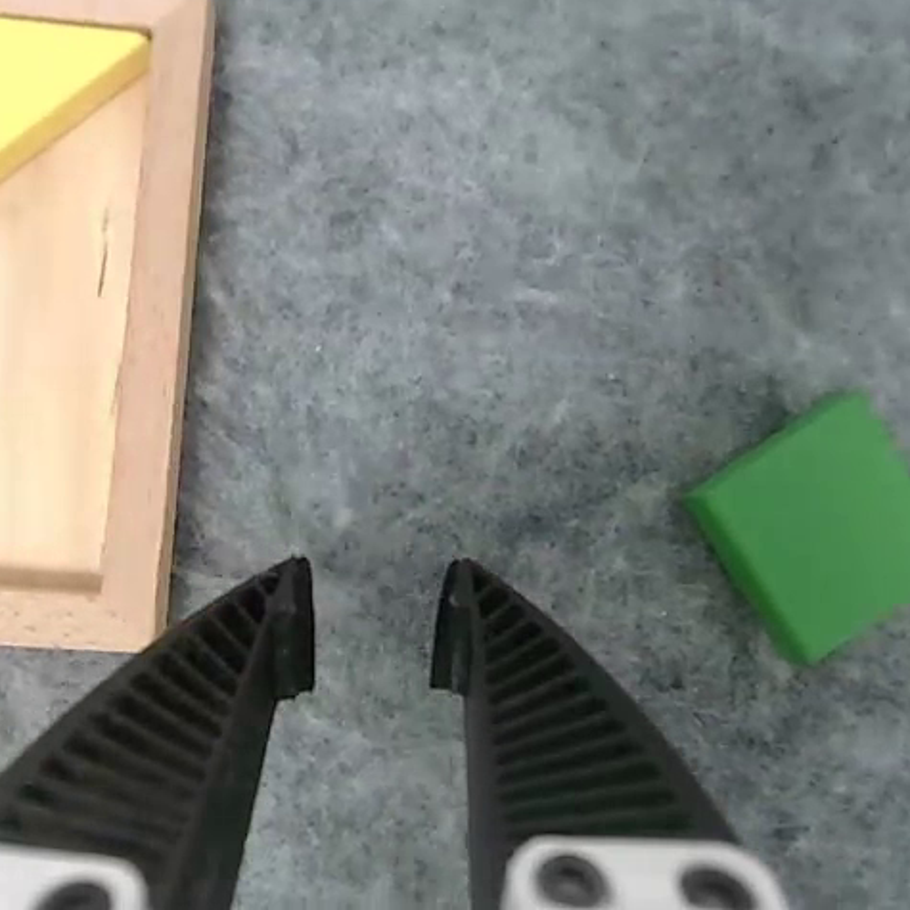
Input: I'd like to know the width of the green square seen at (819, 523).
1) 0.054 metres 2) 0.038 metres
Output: 2
